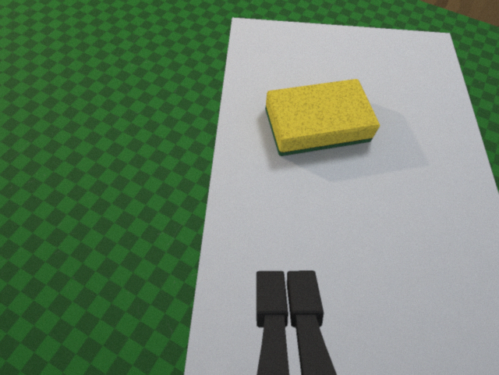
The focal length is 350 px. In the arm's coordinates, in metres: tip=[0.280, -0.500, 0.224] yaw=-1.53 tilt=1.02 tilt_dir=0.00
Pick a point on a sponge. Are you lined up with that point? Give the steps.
Sponge: at (320, 116)
Going straight down, the gripper lands at: (261, 323)
Offset right in the picture ≈ 0.056 m
Offset up in the picture ≈ 0.172 m
Picture right, in the arm's axes = (cos(yaw), sin(yaw)) = (cos(-1.53), sin(-1.53)) = (0.041, -0.999)
Picture up, in the arm's axes = (-sin(yaw), cos(yaw)) = (0.999, 0.041)
Move = offset right × picture right + offset up × picture up = 0.056 × (0.041, -0.999) + 0.172 × (0.999, 0.041) = (0.174, -0.049) m
Goal = tip + move = (0.280, -0.500) + (0.174, -0.049) = (0.454, -0.549) m
Distance to move = √(0.174² + (-0.049)²) = 0.181 m
Lined up (within 0.02 m)? 0.181 ≥ 0.02, so no
